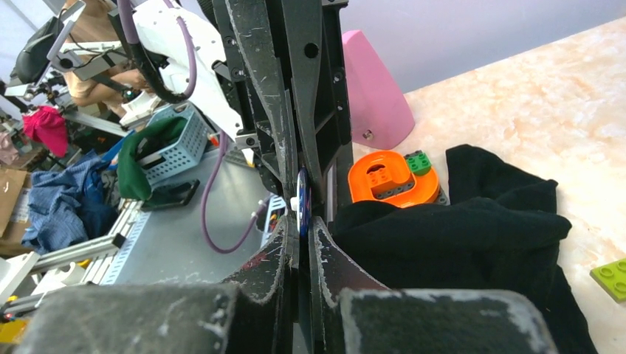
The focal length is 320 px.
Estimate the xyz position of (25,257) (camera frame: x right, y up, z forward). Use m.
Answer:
(-0.724, -0.196, 0.794)

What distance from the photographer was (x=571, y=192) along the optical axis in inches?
15.06

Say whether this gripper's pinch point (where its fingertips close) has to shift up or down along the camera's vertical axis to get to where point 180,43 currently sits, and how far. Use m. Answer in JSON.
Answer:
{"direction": "up", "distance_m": 0.179}

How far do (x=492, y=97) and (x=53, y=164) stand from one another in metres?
3.35

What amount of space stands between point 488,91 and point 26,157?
328.4 cm

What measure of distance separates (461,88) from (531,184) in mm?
281

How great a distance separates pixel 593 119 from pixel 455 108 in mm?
198

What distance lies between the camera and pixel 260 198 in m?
0.63

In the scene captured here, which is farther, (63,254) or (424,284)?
(63,254)

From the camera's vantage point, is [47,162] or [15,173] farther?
[47,162]

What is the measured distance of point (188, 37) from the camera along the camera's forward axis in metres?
0.36

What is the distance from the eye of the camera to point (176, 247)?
63.1 centimetres

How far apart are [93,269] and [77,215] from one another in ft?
1.56

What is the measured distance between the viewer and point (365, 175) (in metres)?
0.51

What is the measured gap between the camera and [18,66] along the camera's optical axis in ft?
1.81

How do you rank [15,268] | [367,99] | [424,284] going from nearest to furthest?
[424,284]
[367,99]
[15,268]

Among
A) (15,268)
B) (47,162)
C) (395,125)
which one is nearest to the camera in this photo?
(395,125)

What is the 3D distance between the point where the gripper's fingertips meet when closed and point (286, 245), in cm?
4.5

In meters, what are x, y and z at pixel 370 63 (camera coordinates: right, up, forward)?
(0.093, 0.187, 0.515)

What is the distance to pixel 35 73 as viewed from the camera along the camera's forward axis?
0.55 m

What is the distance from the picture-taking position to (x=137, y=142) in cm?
78.1

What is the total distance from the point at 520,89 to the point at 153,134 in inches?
32.30

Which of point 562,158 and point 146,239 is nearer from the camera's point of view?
point 562,158

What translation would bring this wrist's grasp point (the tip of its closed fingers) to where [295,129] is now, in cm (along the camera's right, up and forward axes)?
(-0.5, 4.5, 0.6)

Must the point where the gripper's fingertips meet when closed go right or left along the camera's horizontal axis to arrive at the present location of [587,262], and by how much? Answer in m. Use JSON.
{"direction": "right", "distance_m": 0.288}

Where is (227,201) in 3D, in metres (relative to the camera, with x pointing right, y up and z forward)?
(-0.179, -0.047, 0.668)

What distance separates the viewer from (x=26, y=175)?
3.807 feet
